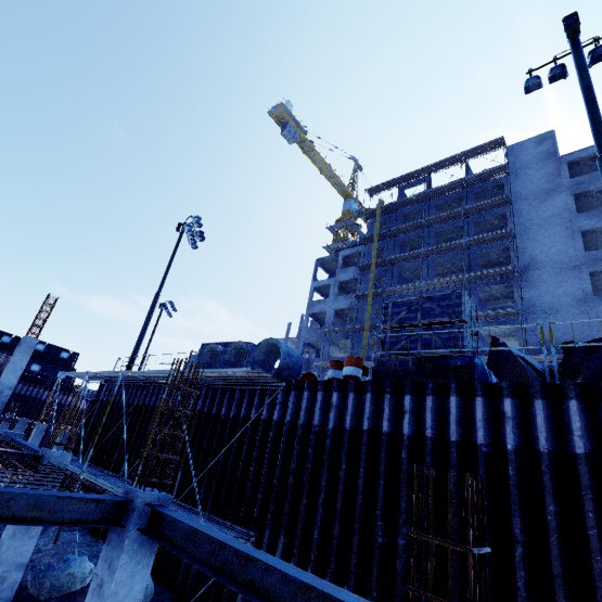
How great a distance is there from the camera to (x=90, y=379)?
19.7m

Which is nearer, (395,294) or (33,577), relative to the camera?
(33,577)

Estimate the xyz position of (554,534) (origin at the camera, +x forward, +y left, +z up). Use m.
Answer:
(5.78, -4.05, -3.74)

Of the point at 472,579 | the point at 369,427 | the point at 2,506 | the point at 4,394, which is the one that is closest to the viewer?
the point at 472,579

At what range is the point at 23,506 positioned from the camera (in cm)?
461

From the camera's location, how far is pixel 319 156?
6151cm

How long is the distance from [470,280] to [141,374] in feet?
99.8

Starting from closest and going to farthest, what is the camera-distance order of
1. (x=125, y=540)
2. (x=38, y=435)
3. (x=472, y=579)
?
(x=472, y=579) < (x=125, y=540) < (x=38, y=435)

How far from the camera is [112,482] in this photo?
12.3m

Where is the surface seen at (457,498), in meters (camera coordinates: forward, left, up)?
(6.78, -2.96, -3.76)

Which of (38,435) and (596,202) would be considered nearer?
(38,435)

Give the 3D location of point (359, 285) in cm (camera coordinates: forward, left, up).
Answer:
(4250, -702, 183)

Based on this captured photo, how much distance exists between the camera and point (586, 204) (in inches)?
1312

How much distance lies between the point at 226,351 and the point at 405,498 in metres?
8.91

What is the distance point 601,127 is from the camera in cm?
905

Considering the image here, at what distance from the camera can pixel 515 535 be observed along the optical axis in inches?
238

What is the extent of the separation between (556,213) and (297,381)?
33.1 m

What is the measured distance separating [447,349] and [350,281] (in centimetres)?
3725

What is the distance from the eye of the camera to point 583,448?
603cm

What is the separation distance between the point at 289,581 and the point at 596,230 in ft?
124

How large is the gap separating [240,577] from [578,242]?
118 feet

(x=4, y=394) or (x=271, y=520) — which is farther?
(x=4, y=394)

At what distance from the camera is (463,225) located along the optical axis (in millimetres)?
35298
